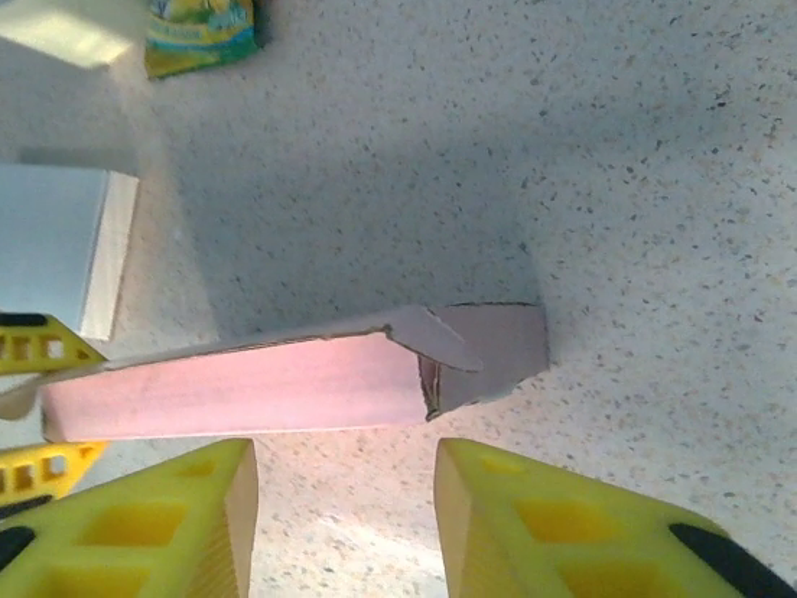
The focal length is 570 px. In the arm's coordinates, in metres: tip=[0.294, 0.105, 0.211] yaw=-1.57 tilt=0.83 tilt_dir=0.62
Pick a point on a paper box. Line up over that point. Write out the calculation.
Paper box: at (403, 366)
Where the gripper would land: (579, 397)
Error right in the image: about -0.016 m
Error up in the image: about 0.016 m
Image right, in the arm's axes = (cos(yaw), sin(yaw)) = (cos(-1.57), sin(-1.57)) = (0.001, -1.000)
Image up, in the arm's axes = (-sin(yaw), cos(yaw)) = (1.000, 0.001)
Move = error right * image right + error up * image up = -0.016 * (0.001, -1.000) + 0.016 * (1.000, 0.001) = (0.016, 0.016) m
Goal = tip + move = (0.294, 0.105) + (0.016, 0.016) = (0.310, 0.121) m
Length of the move = sqrt(0.016^2 + 0.016^2) = 0.023 m
Lined up already (within 0.02 m)? 0.023 >= 0.02, so no
